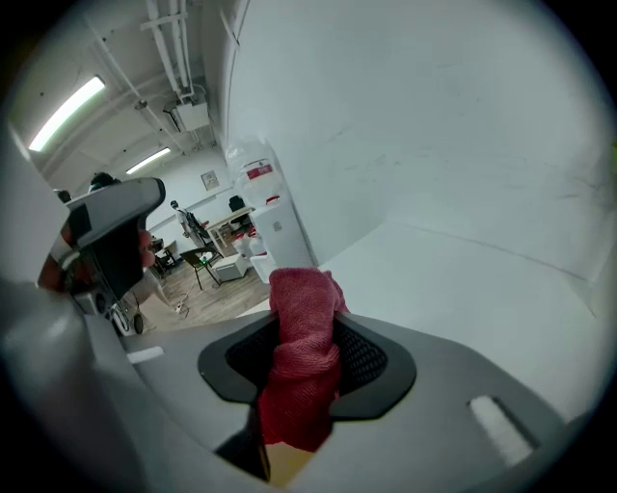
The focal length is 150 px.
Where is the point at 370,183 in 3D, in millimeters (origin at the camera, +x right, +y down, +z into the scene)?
(181, -177, 401)

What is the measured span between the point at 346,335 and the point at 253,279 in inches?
73.47

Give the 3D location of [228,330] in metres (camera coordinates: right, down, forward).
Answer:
(-0.047, 0.050, 0.067)

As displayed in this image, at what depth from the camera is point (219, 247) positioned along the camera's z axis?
2.558 m

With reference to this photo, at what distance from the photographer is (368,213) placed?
1.526 ft

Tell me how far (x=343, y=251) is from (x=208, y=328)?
13.08 inches

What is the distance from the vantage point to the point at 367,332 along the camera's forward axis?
7.1cm

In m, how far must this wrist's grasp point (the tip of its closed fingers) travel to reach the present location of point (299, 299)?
0.017

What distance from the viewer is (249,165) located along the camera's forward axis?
813mm

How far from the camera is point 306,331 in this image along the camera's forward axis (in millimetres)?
84

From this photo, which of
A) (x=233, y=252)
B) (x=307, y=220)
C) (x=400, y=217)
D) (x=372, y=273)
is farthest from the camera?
(x=233, y=252)

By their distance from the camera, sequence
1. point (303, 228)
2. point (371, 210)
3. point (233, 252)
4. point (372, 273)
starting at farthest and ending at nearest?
1. point (233, 252)
2. point (303, 228)
3. point (371, 210)
4. point (372, 273)

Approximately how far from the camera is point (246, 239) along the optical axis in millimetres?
1993

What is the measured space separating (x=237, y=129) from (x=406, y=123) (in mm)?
1874

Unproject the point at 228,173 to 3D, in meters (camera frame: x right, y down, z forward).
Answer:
(-2.754, -2.273, 4.181)

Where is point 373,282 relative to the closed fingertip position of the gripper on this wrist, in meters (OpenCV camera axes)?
(0.121, 0.021, 0.138)

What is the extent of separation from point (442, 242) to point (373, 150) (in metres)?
0.288

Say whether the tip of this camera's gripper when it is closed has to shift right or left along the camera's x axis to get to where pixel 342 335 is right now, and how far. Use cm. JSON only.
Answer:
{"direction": "right", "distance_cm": 2.8}

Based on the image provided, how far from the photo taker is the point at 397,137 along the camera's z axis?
262mm

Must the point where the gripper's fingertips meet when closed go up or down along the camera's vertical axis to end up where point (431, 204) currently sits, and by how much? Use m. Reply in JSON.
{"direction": "up", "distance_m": 0.140}

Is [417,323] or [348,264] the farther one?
[348,264]

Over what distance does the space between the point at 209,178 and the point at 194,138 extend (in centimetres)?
138.0

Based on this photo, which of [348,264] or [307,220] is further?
[307,220]

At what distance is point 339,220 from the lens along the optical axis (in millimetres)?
623

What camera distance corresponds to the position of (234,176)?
34.65 inches

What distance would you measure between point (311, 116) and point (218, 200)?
502.1 cm
